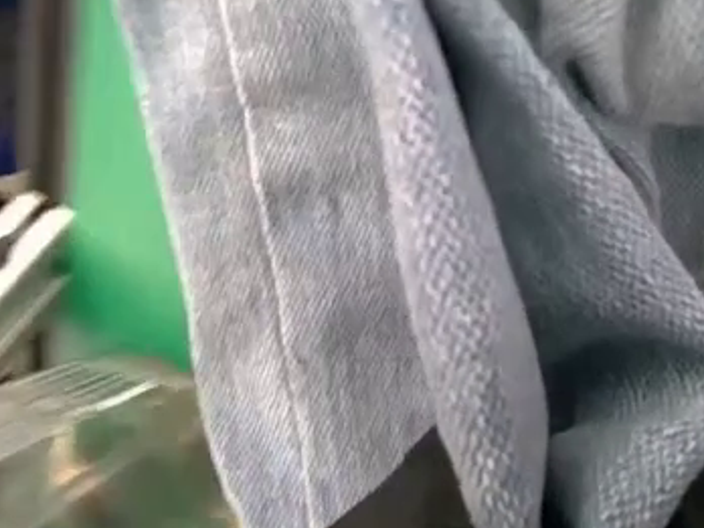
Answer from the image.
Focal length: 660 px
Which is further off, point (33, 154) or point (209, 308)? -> point (33, 154)
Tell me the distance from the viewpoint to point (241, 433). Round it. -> 14 cm
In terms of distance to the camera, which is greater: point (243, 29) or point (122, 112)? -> point (122, 112)
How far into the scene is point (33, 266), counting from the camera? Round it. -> 19 cm
